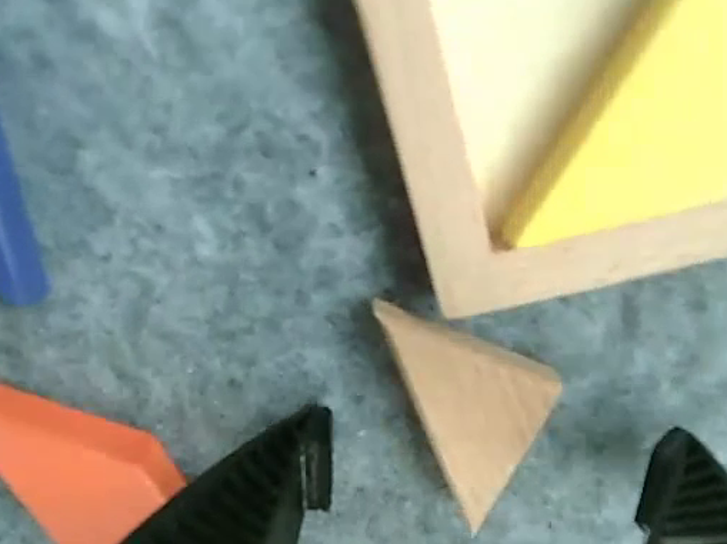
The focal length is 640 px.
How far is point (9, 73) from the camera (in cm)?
9.5
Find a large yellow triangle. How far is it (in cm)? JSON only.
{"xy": [697, 112], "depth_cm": 9.0}
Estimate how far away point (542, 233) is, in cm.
9.7
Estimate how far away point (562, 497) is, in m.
0.126
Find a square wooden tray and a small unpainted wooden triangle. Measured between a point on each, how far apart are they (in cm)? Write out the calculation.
Square wooden tray: pixel (486, 47), depth ≈ 9.2 cm
Small unpainted wooden triangle: pixel (482, 397), depth ≈ 10.7 cm
Offset in the image plane ≈ 5.2 cm
Depth offset = 10.7 - 9.2 = 1.5 cm
Straight-line distance = sqrt(offset in the image plane^2 + depth offset^2) = sqrt(5.2^2 + 1.5^2) = 5.4 cm
